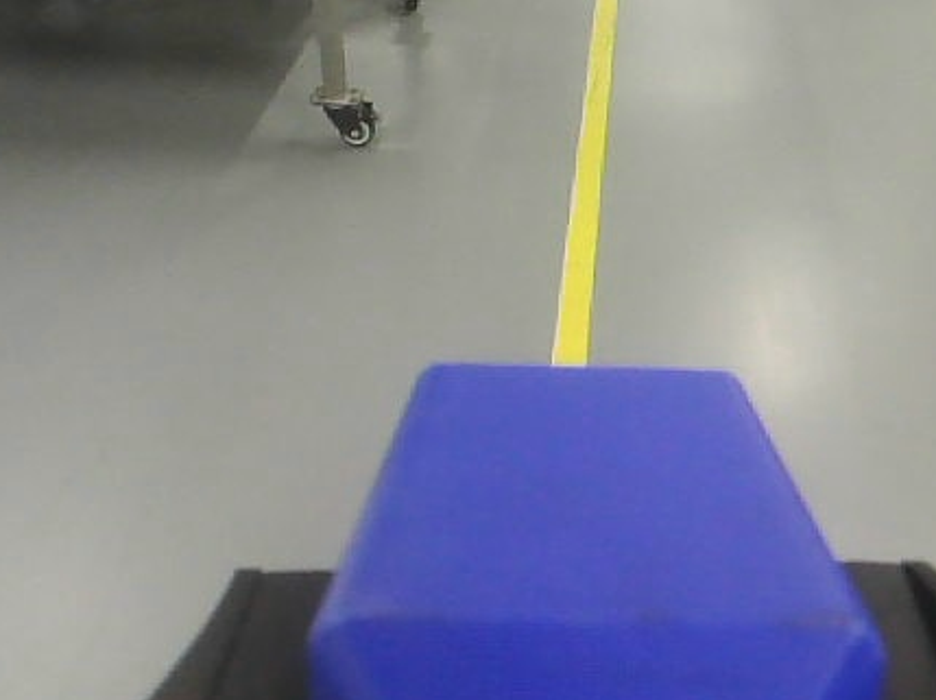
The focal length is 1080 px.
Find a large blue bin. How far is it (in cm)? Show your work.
Location: (598, 653)
Edges: (313, 635), (878, 635)
Size in pixels = 878 - 313 = 565 px
Physical size: about 4.0 cm
Depth = focal length * physical size / size in pixels = 1080 * 4.0 / 565 = 7.6 cm
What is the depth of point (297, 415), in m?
1.509
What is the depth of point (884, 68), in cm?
260.0
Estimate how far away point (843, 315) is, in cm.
207.9
